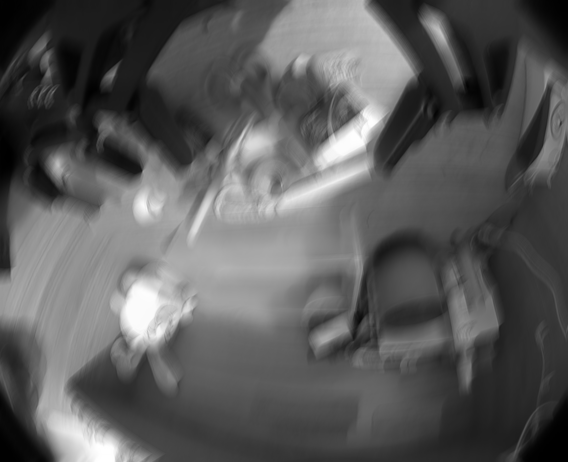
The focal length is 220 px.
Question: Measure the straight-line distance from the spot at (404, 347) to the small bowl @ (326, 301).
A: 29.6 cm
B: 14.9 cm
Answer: B: 14.9 cm

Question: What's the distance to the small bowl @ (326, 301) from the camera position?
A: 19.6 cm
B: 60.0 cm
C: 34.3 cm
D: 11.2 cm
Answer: C: 34.3 cm

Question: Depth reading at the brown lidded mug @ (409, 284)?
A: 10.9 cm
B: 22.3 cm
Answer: B: 22.3 cm

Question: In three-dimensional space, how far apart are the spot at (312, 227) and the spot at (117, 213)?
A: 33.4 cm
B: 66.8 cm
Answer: A: 33.4 cm

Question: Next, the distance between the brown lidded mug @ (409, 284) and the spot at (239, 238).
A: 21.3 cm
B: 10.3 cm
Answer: A: 21.3 cm

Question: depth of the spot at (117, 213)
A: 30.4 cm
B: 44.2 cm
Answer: A: 30.4 cm

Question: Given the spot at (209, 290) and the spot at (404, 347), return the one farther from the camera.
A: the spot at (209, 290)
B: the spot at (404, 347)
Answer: A: the spot at (209, 290)

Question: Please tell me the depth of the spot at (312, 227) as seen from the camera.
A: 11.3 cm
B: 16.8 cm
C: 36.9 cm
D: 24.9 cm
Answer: D: 24.9 cm

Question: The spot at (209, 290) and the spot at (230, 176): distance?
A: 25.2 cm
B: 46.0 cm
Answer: A: 25.2 cm

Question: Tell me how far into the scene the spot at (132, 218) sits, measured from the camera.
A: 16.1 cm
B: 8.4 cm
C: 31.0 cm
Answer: C: 31.0 cm

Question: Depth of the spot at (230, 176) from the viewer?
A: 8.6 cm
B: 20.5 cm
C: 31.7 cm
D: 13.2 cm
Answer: B: 20.5 cm

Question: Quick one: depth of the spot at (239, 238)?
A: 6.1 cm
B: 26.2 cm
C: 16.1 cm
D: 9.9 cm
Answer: B: 26.2 cm

